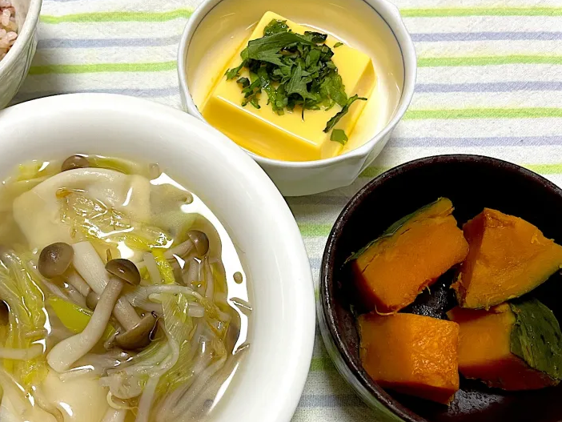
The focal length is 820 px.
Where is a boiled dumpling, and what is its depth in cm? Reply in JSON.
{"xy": [94, 186], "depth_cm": 36.0}
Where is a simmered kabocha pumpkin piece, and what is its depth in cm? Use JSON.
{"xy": [408, 257], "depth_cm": 34.4}
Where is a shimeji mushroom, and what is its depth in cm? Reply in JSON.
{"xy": [98, 316], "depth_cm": 33.1}
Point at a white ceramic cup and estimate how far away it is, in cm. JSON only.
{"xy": [285, 2], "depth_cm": 41.6}
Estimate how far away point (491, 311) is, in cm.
34.7
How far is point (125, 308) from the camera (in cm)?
33.4
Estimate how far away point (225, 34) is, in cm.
41.9
